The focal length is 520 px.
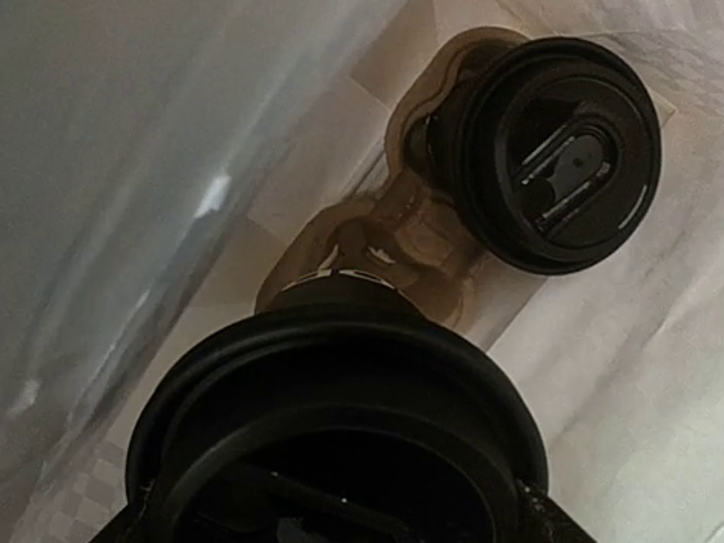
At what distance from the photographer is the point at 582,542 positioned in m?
0.067

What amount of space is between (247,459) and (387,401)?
24 mm

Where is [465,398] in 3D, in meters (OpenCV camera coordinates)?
(0.018, 0.022, 0.087)

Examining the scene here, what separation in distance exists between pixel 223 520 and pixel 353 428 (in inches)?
1.19

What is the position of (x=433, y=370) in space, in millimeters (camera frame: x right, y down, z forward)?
(12, 17, 87)

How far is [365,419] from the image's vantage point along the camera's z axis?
73 millimetres

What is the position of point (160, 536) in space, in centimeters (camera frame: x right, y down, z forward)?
(-3.3, 4.4, 7.4)

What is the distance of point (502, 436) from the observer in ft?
0.295

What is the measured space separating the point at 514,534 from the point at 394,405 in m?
0.034

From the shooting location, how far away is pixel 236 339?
0.084 meters

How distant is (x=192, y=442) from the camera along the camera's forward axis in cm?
7.5

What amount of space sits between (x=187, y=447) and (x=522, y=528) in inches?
2.22

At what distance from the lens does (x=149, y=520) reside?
72mm

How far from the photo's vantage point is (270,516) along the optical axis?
0.081m

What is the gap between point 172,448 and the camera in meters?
0.078

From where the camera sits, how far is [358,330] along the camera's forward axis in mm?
84
